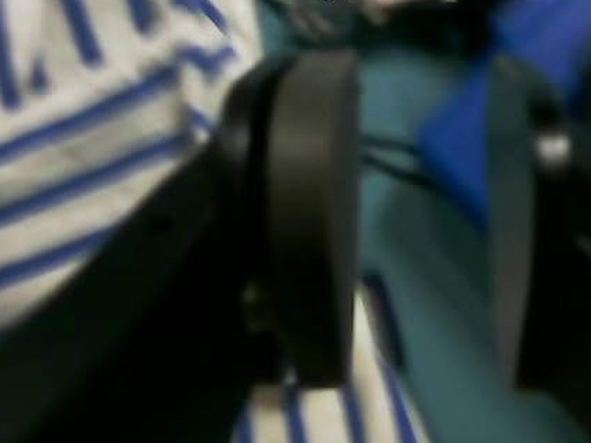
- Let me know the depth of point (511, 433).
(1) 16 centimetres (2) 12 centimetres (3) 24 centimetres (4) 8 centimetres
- 3
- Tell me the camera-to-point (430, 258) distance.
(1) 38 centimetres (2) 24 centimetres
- 2
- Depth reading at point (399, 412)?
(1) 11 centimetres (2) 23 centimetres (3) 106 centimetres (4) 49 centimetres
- 2
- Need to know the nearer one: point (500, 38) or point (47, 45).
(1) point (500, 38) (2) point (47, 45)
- 1
